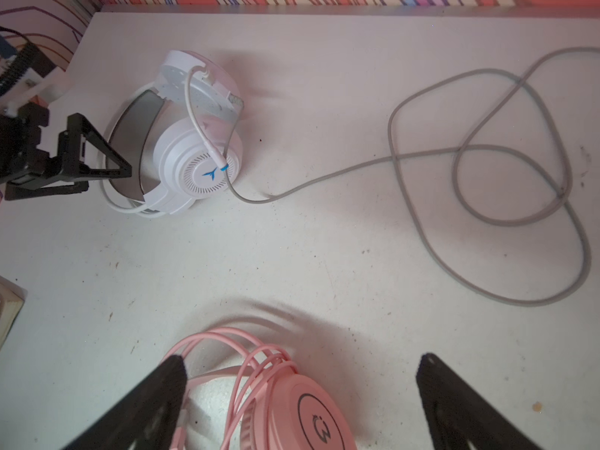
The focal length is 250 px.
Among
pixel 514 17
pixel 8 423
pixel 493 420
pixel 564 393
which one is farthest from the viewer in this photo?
pixel 8 423

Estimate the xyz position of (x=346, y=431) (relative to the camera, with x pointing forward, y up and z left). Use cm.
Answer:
(22.0, -16.9, -4.1)

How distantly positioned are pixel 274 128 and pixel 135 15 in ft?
1.305

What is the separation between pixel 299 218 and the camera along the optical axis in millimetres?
303

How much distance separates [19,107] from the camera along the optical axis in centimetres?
25.1

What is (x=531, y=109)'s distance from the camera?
26.7 cm

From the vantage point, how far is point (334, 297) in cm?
27.3

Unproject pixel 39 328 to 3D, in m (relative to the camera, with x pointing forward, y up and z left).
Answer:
(0.364, -0.140, 0.374)

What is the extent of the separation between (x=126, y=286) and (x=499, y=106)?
1.624 ft

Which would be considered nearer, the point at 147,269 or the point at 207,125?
the point at 207,125

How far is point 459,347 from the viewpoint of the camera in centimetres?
23.5

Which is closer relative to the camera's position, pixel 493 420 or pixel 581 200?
pixel 493 420

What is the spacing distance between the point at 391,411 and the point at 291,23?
18.89 inches

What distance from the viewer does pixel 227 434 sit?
184 millimetres

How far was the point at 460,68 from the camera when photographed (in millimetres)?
296

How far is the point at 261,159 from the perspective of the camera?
0.336 meters

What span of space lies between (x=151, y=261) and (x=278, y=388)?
24.2 centimetres

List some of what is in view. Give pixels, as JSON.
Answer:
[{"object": "grey cord", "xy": [393, 158]}]
